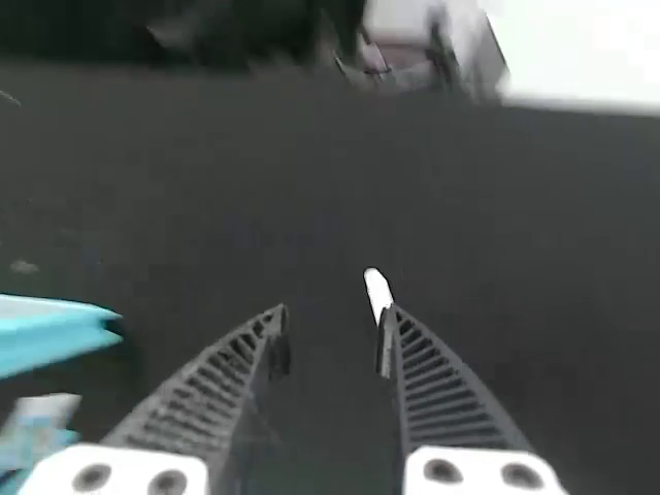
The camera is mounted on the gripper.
- depth of pixel (377, 151): 40 centimetres
- depth of pixel (128, 263): 33 centimetres
- depth of pixel (176, 427): 8 centimetres
- depth of pixel (606, 171): 39 centimetres
- depth of pixel (401, 190): 37 centimetres
- depth of pixel (97, 149): 39 centimetres
- range to pixel (326, 327): 31 centimetres
